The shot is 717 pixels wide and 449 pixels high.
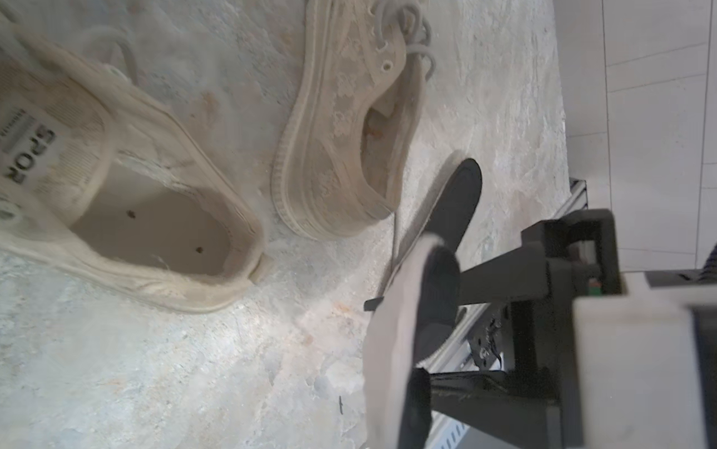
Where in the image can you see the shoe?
[110,260]

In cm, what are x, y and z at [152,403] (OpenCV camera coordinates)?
(-13.1, 10.7, 23.2)

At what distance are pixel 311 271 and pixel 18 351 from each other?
0.18 metres

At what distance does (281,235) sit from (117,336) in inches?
4.71

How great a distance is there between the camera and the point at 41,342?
0.20 m

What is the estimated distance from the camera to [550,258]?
0.15 m

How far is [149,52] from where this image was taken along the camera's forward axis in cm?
22.9

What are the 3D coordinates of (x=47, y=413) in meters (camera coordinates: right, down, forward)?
(-0.170, 0.097, 0.200)

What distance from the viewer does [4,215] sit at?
12.9 centimetres

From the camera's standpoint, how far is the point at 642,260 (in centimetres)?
68.3

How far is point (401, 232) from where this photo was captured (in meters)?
0.38

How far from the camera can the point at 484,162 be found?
0.47m

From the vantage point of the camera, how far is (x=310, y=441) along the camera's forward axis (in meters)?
0.32

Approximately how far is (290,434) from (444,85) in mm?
354

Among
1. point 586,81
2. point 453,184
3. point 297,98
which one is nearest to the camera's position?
point 297,98

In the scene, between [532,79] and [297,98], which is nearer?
[297,98]

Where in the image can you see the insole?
[386,371]

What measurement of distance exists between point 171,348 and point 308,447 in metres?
0.15

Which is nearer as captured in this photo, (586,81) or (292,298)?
(292,298)
